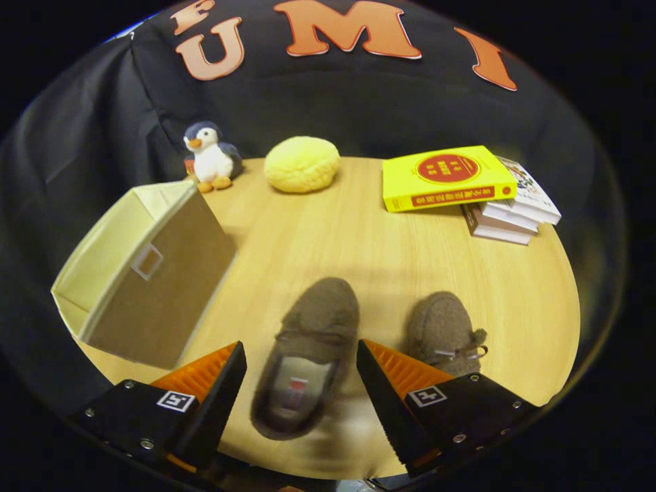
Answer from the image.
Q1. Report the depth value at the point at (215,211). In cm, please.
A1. 48.6 cm

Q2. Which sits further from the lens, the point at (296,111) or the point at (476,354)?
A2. The point at (296,111)

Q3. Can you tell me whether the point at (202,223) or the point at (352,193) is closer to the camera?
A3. The point at (202,223)

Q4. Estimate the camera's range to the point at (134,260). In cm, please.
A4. 16.9 cm

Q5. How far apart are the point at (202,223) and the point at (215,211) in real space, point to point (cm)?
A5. 23.6 cm

